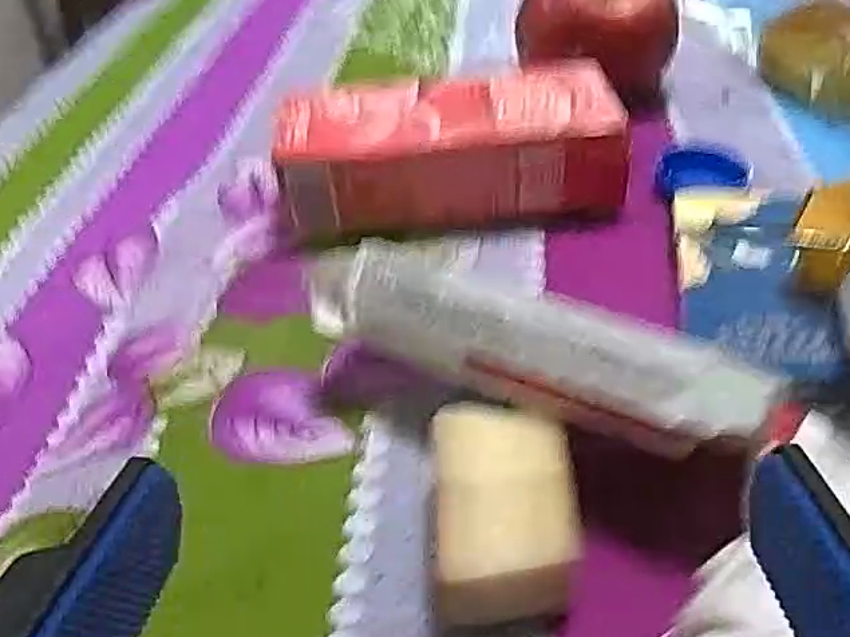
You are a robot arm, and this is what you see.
Q: How long would the red box located at (449, 158) be if I held it up to a ruler?
A: Around 13.2 cm
Q: Which has the larger distance to the camera, the tabletop located at (221, 616) or the red box located at (449, 158)?
A: The red box
Q: Estimate the real-world distance between the tabletop located at (221, 616) and the red box located at (449, 158).
A: Around 17.8 cm
